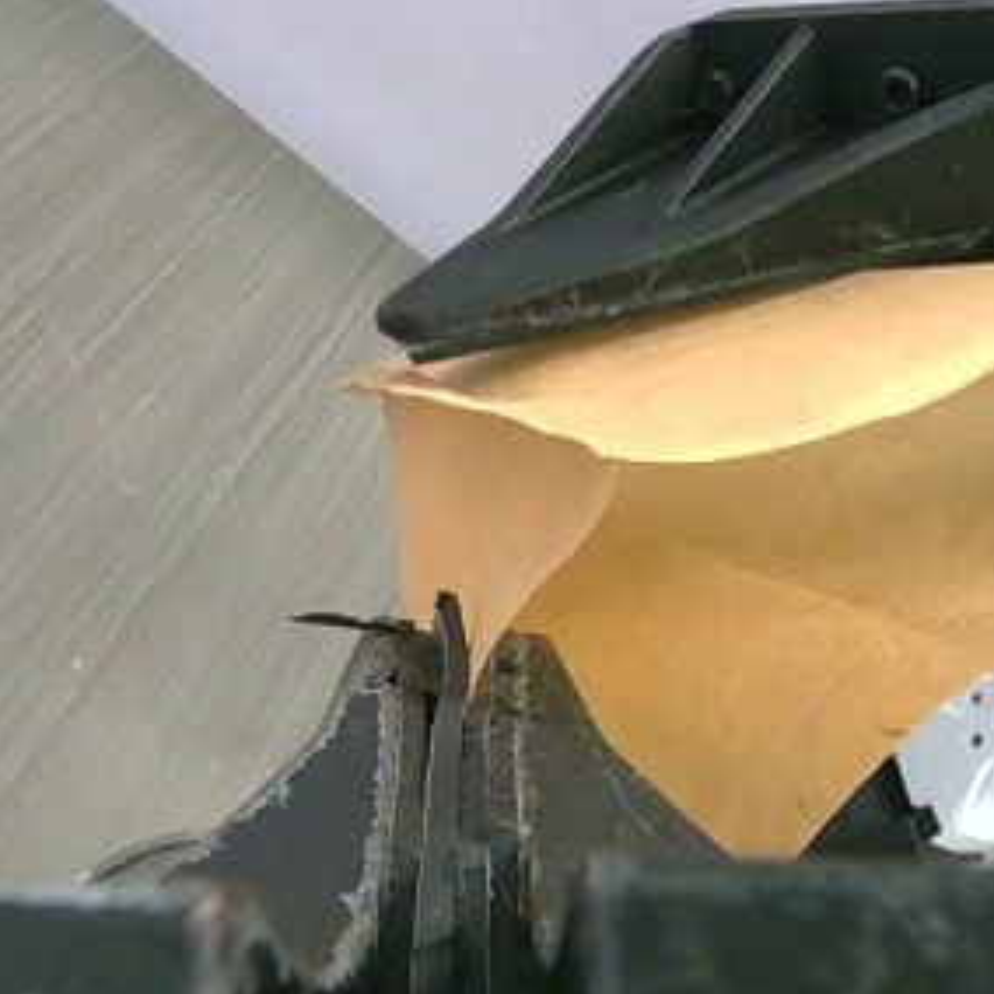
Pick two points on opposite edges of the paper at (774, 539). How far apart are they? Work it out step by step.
Actual size ≈ 6.4 cm
Opposite edges: (729, 306), (829, 818)
Size in the image = √((829 - 729)² + (818 - 306)²) = 522 px
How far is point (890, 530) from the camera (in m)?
0.159
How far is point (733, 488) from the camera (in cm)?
14.7
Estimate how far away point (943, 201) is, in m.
0.167
